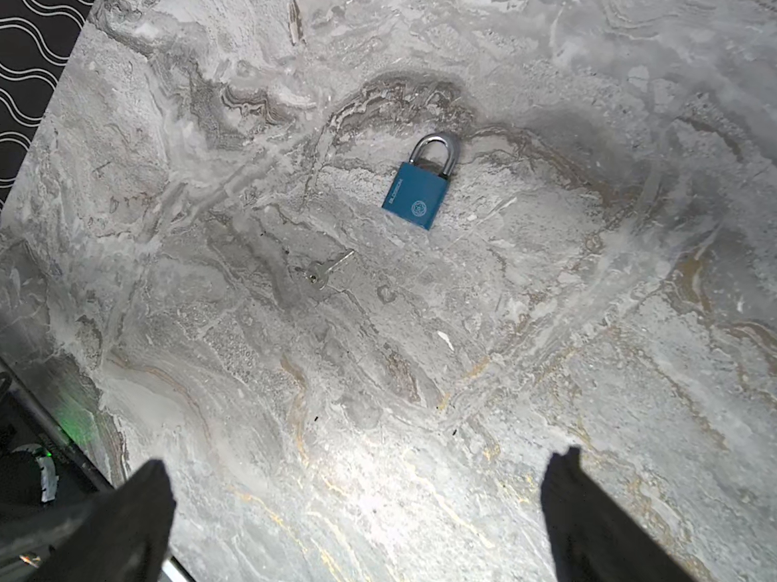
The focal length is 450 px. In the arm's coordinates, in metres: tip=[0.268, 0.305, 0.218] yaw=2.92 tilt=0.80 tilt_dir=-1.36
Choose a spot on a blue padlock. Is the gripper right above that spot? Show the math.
Blue padlock: pixel (416, 193)
Going straight down, the gripper lands at: (484, 393)
Gap right in the picture ≈ -0.035 m
Gap up in the picture ≈ 0.123 m
Picture right, in the arm's axes = (cos(yaw), sin(yaw)) = (cos(2.92), sin(2.92)) = (-0.976, 0.220)
Picture up, in the arm's axes = (-sin(yaw), cos(yaw)) = (-0.220, -0.976)
Move = gap right × picture right + gap up × picture up = -0.035 × (-0.976, 0.220) + 0.123 × (-0.220, -0.976) = (0.007, -0.128) m
Target = tip + move = (0.268, 0.305) + (0.007, -0.128) = (0.275, 0.177) m
Distance to move = √(0.007² + (-0.128)²) = 0.128 m
Lined up (within 0.02 m)? 0.128 ≥ 0.02, so no
